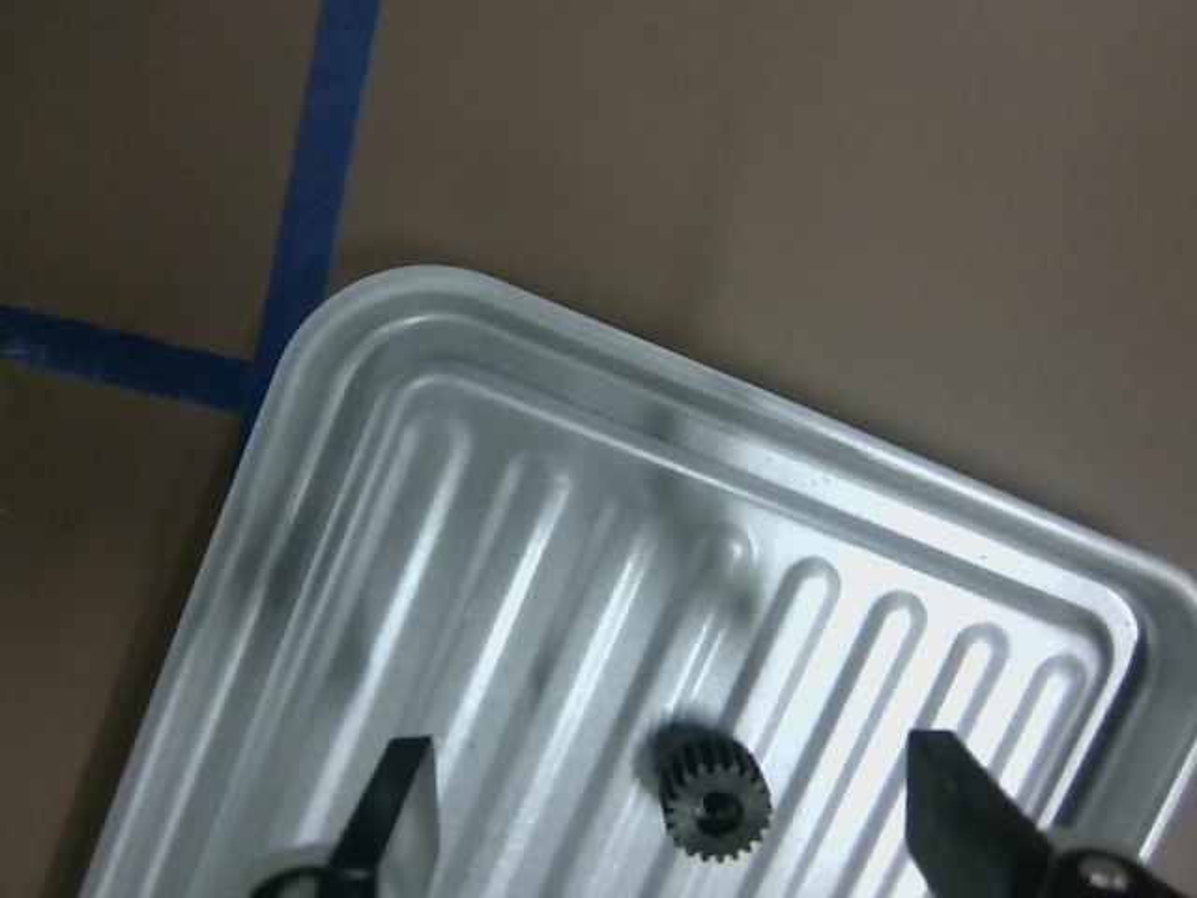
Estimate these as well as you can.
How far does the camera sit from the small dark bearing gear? 6.9 inches
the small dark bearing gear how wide 0.8 inches
